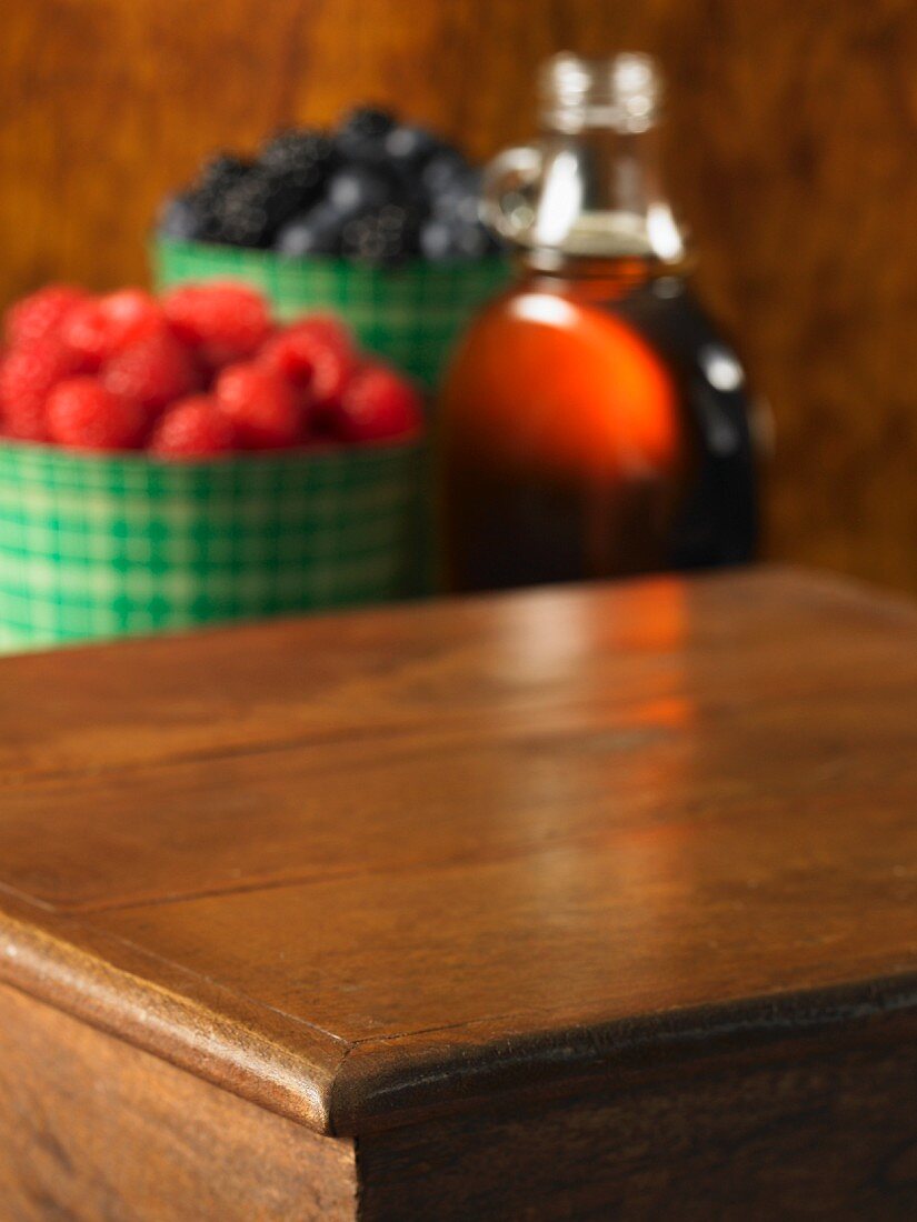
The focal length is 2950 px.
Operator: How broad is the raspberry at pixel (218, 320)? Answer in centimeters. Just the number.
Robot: 2.5
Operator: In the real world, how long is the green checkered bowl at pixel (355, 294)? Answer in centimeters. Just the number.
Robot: 10.5
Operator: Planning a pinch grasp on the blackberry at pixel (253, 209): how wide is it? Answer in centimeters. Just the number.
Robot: 2.1
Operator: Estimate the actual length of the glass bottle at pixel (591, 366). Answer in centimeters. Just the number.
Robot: 15.6
